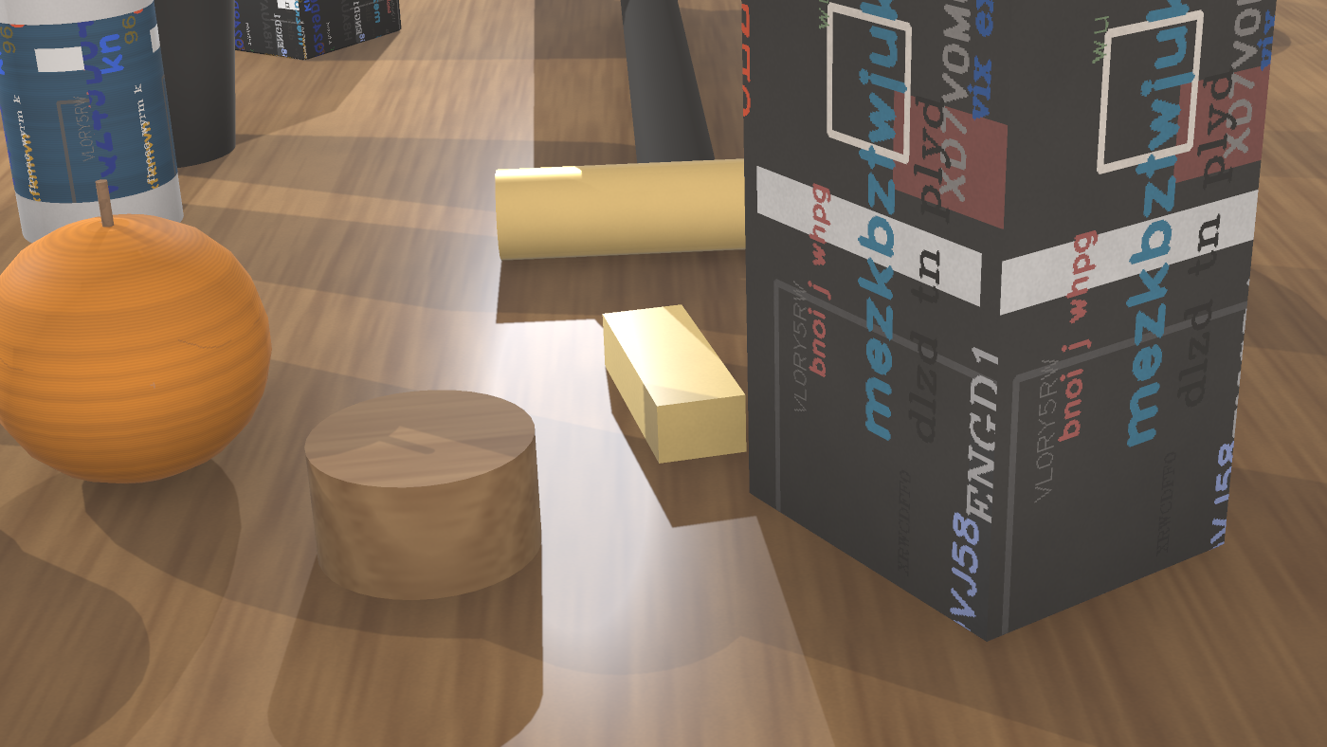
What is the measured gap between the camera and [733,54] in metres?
0.79

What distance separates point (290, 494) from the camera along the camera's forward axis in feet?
1.38

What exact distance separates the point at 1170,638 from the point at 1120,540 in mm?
22

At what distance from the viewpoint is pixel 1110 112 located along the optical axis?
1.066ft

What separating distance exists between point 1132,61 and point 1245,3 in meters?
0.03

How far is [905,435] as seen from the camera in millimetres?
357

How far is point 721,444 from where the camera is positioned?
43.0 cm

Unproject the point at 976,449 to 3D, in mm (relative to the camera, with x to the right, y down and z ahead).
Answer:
(57, 14, 340)

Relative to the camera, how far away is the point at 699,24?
33.07 inches

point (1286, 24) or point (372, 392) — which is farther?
point (1286, 24)

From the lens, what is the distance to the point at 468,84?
753mm

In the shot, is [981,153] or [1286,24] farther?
[1286,24]

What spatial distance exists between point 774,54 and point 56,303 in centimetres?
16.0

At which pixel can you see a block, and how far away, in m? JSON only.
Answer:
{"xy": [674, 384], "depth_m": 0.433}

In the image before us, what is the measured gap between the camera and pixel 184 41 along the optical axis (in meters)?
0.64

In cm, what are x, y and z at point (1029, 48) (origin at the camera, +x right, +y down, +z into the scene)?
(6.1, -5.4, 31.0)

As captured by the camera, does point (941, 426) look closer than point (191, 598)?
Yes

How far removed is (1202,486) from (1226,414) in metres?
0.01

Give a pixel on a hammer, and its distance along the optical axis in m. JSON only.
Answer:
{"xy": [635, 195], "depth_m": 0.544}
